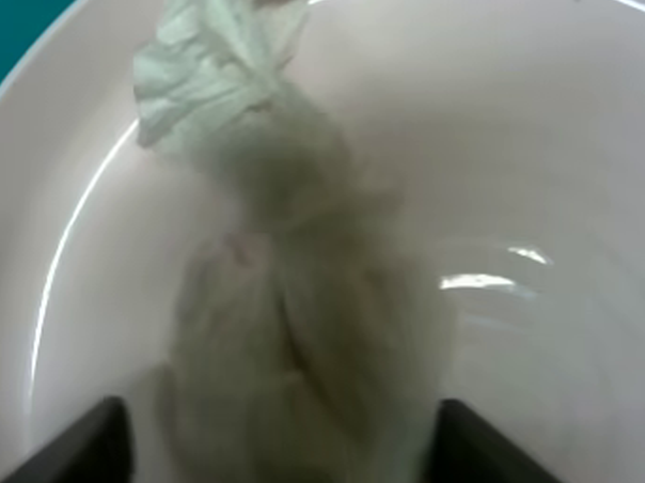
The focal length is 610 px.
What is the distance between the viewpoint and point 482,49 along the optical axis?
0.347 feet

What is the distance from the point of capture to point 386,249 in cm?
10.6

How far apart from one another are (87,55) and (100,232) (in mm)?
31

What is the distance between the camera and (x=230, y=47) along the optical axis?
9.8 cm

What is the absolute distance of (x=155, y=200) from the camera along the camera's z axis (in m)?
0.107

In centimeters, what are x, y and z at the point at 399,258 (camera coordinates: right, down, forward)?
(1.3, 0.3, 10.6)

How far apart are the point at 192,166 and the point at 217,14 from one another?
0.026 meters

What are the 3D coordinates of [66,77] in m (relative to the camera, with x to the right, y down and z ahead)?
(-0.043, -0.028, 0.099)

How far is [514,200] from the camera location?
10.7 cm

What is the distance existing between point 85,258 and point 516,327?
0.076 metres

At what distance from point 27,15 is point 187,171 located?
5.1 cm

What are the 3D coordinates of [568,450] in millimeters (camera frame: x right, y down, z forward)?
(41, 35, 107)

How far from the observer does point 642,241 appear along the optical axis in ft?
0.347

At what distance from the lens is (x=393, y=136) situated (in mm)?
106

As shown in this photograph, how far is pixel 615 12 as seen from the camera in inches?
4.06

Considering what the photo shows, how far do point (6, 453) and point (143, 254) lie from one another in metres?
0.042

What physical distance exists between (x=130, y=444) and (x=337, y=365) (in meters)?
0.039

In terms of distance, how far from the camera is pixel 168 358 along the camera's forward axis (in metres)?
0.105
